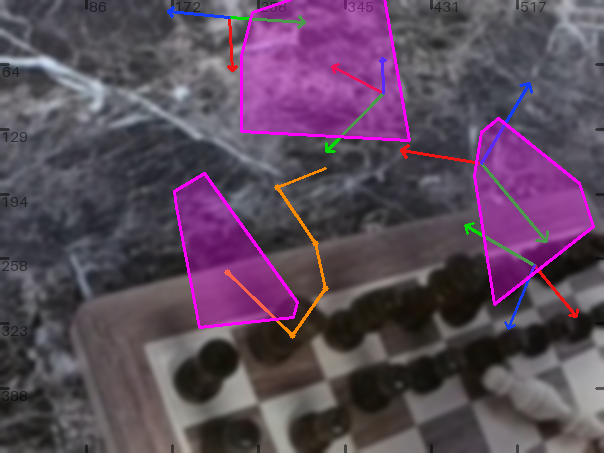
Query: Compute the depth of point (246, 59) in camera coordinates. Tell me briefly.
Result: Somewhere near 36.5cm.
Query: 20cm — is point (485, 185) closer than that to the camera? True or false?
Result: false
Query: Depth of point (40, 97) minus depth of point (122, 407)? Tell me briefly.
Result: It's 7.0cm farther away.
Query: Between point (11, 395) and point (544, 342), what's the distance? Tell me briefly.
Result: ~22.8cm
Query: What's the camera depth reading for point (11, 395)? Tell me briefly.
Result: About 24.8cm.
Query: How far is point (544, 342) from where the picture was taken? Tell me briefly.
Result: Close to 31.2cm.
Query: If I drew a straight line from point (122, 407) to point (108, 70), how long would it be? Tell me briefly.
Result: They're about 16.6cm apart.
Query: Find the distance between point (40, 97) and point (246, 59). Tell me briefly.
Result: It's about 10.8cm.
